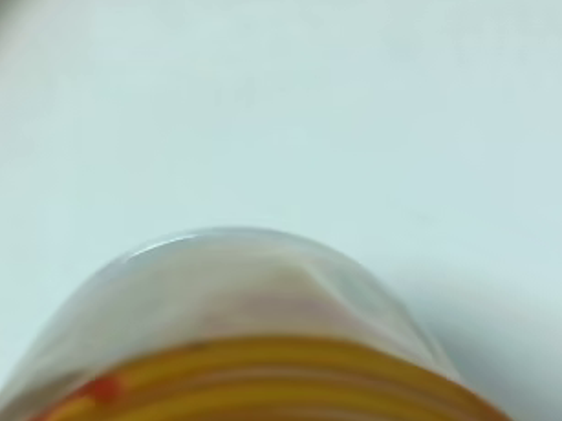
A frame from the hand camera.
Along the camera's viewing axis, the spot at (242, 218) is 0.255 meters out.
Along the camera's viewing axis, the spot at (15, 125) is 0.247 meters out.
The photo places the spot at (429, 50) at a depth of 0.257 meters.
The spot at (308, 213) sits 0.257 meters from the camera.
The photo places the spot at (242, 130) at a depth of 0.254 meters.
As far as I can tell, the spot at (323, 147) is 0.256 meters from the camera.
From the viewpoint of this photo, the spot at (290, 149) is 0.255 meters away.
